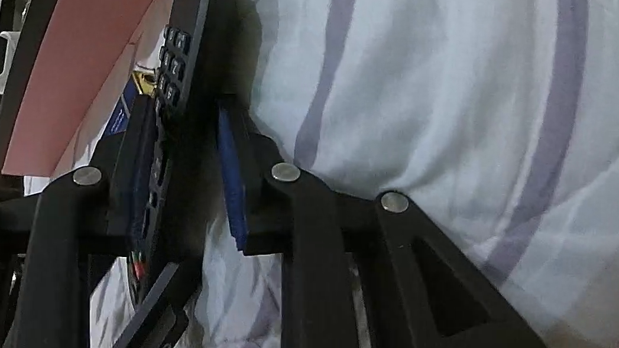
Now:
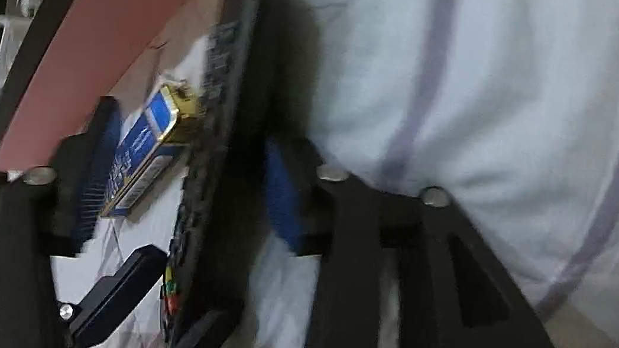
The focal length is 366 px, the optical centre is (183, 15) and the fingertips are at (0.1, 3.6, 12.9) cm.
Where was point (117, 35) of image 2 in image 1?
[95, 35]
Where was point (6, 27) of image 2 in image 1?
[9, 41]
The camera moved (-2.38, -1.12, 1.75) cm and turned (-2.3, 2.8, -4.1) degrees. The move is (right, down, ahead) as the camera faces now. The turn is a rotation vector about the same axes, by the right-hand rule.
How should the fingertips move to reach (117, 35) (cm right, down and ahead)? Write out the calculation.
In image 1: (95, 35)
Lens distortion: small
With the camera's turn undone = (95, 35) rotated by (2.3, -2.8, 4.1) degrees = (75, 13)
Disparity in x = 75 − 117 = -42 px
Pixels from centre = 75 − 183 = -108 px
Depth = (focal length × move right − pixels from centre × move ahead) ÷ disparity = (366 × (-2.38) − (-108) × 1.75) ÷ (-42) = (-871.08 − (-189)) ÷ (-42) = -682.08 ÷ (-42) = 16.2 cm
Right of the camera = (x − centre x) × depth ÷ focal length = (117 − 183) × 16.2 ÷ 366 = -2.9 cm
Down from the camera = (y − centre y) × depth ÷ focal length = (35 − 15) × 16.2 ÷ 366 = 0.9 cm
From the fingertips = (right, down, depth) − fingertips = (-2.9, 0.9, 16.2) − (0.1, 3.6, 12.9) = (-3.0, -2.7, 3.3) cm
If I closed now, would that point be between the fingertips? no
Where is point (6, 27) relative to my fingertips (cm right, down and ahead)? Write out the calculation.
In image 1: (9, 41)
Lens distortion: too large to triangulate
Depth by eye ≈ 24.3 cm
Right of the camera ≈ -12.8 cm
Down from the camera ≈ 0.8 cm
From the fingertips = (right, down, depth) − fingertips = (-12.8, 0.8, 24.3) − (0.1, 3.6, 12.9) = (-12.9, -2.8, 11.4) cm
If I closed now, would that point be between the fingertips? no
